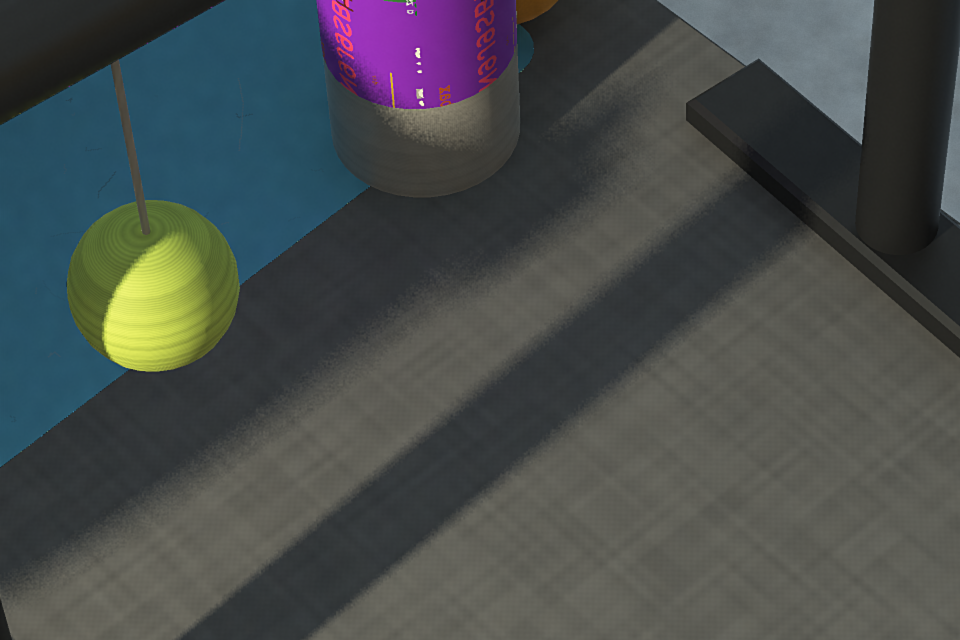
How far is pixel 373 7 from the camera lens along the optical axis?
35.05 inches

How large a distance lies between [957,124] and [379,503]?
139.3cm

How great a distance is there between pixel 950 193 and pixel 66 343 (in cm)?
133.0

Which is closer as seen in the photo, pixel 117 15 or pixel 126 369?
pixel 117 15

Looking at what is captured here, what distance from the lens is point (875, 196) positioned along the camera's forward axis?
0.90 m

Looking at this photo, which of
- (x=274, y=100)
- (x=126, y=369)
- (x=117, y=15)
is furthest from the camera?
(x=274, y=100)

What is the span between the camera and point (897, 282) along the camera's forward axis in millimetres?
910

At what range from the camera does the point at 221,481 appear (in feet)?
2.91

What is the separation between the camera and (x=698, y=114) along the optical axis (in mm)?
957

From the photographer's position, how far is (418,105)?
92.0 cm

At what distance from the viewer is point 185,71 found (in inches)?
38.98

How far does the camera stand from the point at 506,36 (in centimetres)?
92.1

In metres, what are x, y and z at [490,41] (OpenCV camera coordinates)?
(0.003, -0.083, 0.913)

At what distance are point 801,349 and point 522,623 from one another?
126 mm

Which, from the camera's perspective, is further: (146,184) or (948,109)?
(146,184)

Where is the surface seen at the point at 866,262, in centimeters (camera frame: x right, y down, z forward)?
(11.6, -1.7, 91.8)

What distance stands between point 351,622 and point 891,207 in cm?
20.1
